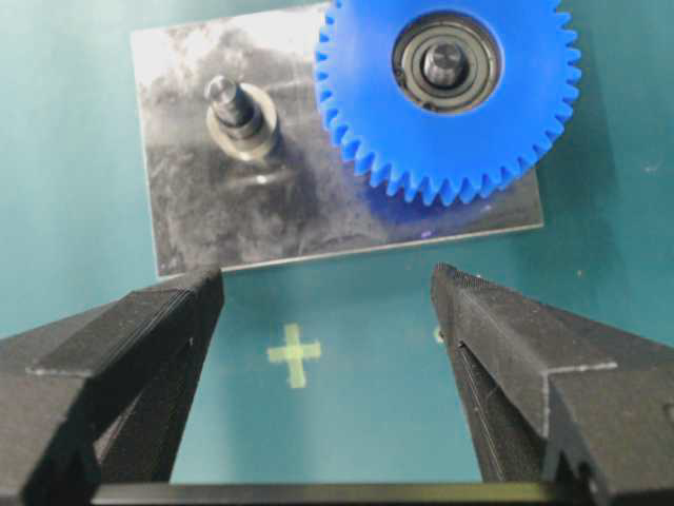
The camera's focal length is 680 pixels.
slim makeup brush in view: No
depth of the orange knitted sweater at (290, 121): Can't see any orange knitted sweater
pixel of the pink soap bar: Not in frame
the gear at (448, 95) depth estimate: 213 millimetres
